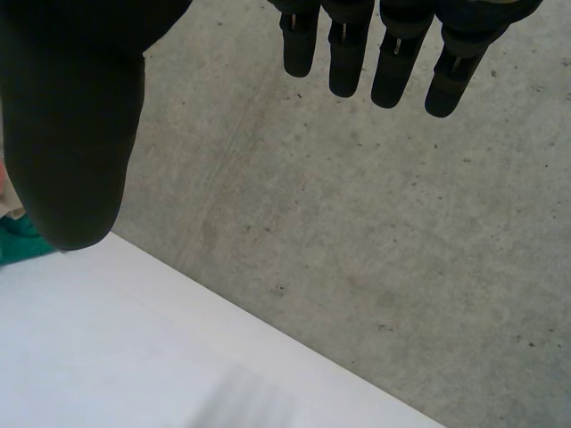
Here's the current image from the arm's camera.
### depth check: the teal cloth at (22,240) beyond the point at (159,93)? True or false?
False.

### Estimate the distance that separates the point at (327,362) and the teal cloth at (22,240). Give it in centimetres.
54.9 centimetres.

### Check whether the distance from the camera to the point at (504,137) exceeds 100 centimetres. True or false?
False.

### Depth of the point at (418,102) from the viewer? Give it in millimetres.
622 millimetres.

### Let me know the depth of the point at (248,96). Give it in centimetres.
68.6 centimetres.

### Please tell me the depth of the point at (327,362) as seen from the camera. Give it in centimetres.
66.0 centimetres.

